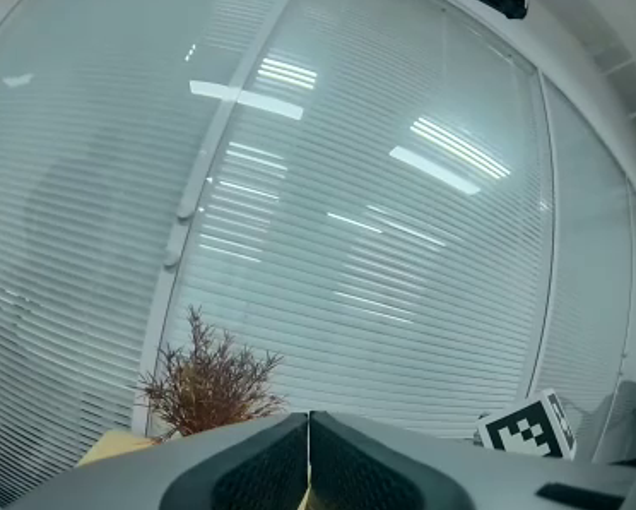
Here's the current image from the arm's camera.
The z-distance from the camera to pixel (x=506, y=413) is 16.6 centimetres.
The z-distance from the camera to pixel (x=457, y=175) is 67.7 centimetres.
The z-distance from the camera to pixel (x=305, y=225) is 55.7 centimetres.
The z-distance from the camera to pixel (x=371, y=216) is 59.6 centimetres.
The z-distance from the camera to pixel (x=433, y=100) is 69.9 centimetres.
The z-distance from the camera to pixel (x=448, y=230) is 64.4 centimetres.
